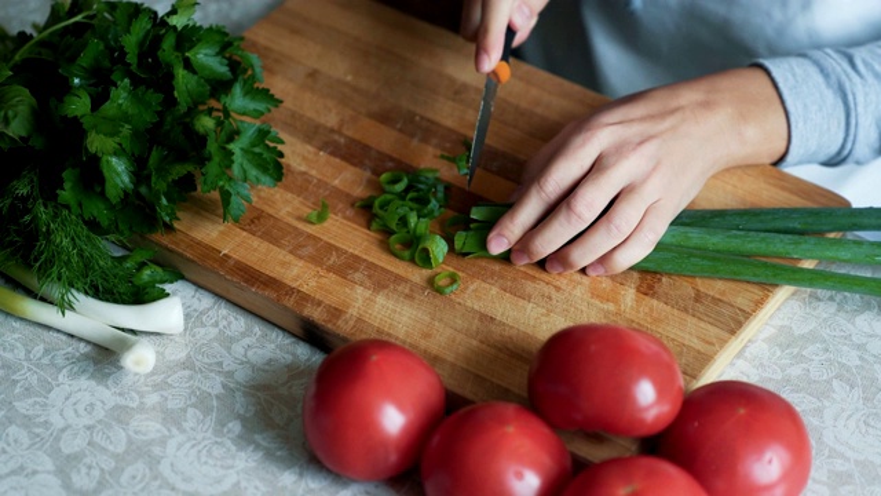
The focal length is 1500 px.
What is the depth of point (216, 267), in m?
0.884
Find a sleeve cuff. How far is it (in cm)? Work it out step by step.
Pixel: (811, 109)
Edge pixels: (794, 57), (830, 164)
Span in the image = √((830 - 794)² + (164 - 57)²) = 113 px
Real span ≈ 7.3 cm
Depth = focal length · real span / span in the image = 1500 · 7.3 / 113 = 96.9 cm
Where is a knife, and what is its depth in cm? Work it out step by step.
Pixel: (487, 104)
Edge pixels: (468, 188), (510, 26)
Span in the image = √((510 - 468)² + (188 - 26)²) = 167 px
Real span ≈ 10.3 cm
Depth = focal length · real span / span in the image = 1500 · 10.3 / 167 = 92.5 cm
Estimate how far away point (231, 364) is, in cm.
85.2
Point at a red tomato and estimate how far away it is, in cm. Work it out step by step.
Pixel: (606, 380)
Edge pixels: (529, 372), (683, 389)
Span in the image = √((683 - 529)² + (389 - 372)²) = 155 px
Real span ≈ 7.9 cm
Depth = focal length · real span / span in the image = 1500 · 7.9 / 155 = 76.5 cm
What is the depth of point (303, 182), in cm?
94.9
